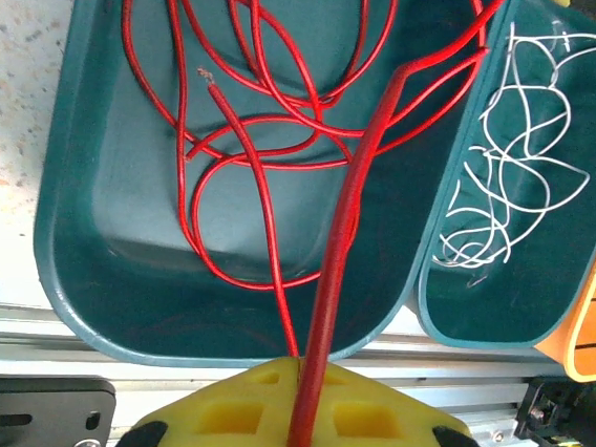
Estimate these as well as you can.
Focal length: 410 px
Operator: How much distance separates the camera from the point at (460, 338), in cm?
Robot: around 23.4 centimetres
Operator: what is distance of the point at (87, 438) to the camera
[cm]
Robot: around 21.1 centimetres
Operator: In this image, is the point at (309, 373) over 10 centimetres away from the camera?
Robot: no
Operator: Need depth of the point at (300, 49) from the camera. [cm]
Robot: around 21.1 centimetres
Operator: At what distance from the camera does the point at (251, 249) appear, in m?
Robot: around 0.225 metres
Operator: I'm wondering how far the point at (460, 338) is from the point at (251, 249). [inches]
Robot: around 5.1 inches
